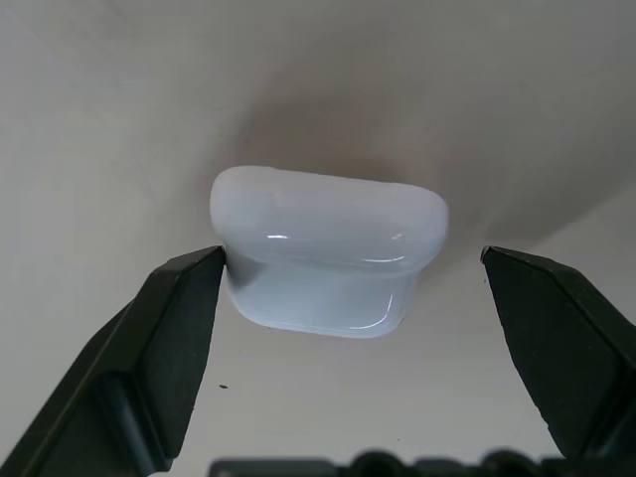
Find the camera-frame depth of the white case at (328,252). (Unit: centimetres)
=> Its depth is about 8.3 centimetres.
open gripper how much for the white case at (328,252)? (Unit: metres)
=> My estimate is 0.046 metres.
